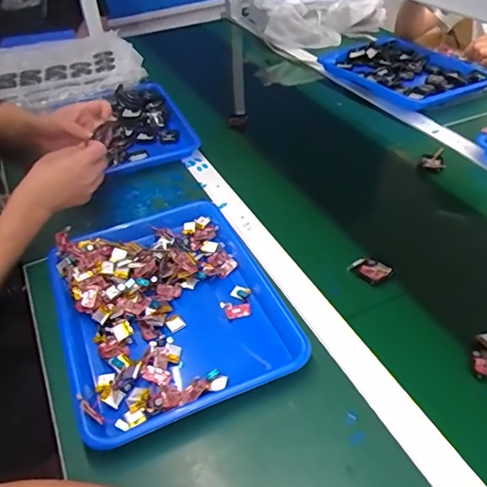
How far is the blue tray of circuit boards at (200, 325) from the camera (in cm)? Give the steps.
Opposite edges: (71, 389), (301, 328)
Physical size ≈ 29.7 cm
Size in the image = √((301 − 71)² + (389 − 328)²) = 238 px
Focal length ≈ 480 px
Depth = focal length × physical size / size in the image = 480 × 29.7 / 238 = 59.9 cm
